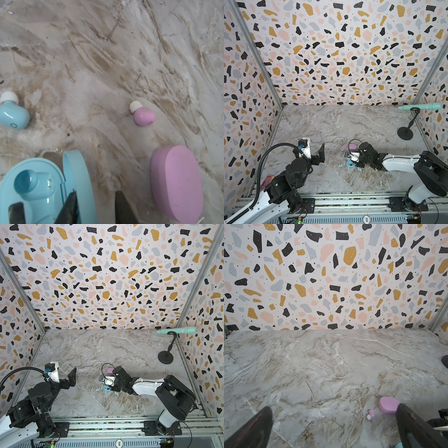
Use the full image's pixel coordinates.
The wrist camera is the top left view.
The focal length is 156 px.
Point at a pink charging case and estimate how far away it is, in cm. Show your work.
Pixel: (178, 183)
Edges: (151, 187), (202, 183)
Apparent size = √((202 - 151)² + (187 - 183)²) = 51 px
Actual size ≈ 4.5 cm
Distance = focal length · actual size / apparent size = 156 · 4.5 / 51 = 13.8 cm
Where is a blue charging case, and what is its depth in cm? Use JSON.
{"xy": [34, 205], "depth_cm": 9.3}
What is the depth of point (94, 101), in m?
0.146
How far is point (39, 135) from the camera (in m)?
0.122
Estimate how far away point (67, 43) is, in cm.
14.9
